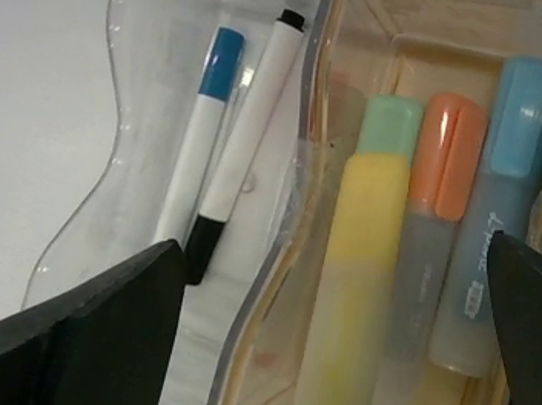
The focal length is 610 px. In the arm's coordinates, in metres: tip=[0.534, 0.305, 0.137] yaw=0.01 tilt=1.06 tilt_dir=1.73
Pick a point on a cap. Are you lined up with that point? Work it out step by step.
Cap: pixel (453, 128)
Going straight down, the gripper lands at: (381, 255)
Offset right in the image ≈ 0.024 m
Offset up in the image ≈ 0.044 m
Image right, in the arm's axes = (cos(yaw), sin(yaw)) = (cos(0.01), sin(0.01)) = (1.000, 0.010)
Image up, in the arm's axes = (-sin(yaw), cos(yaw)) = (-0.010, 1.000)
Move = offset right · image right + offset up · image up = 0.024 · (1.000, 0.010) + 0.044 · (-0.010, 1.000) = (0.024, 0.044) m
New position = tip + move = (0.534, 0.305) + (0.024, 0.044) = (0.558, 0.349) m
Length of the move = √(0.024² + 0.044²) = 0.050 m
Lined up (within 0.02 m)? 0.050 ≥ 0.02, so no
